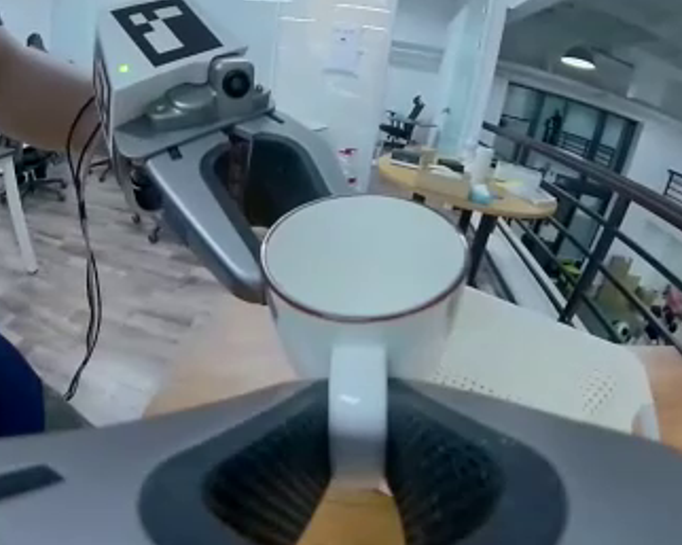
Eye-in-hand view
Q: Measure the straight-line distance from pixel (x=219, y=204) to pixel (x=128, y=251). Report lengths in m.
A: 2.27
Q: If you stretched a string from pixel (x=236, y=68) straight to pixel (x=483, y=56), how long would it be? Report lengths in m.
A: 3.27
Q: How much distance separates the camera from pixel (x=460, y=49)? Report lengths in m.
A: 3.01
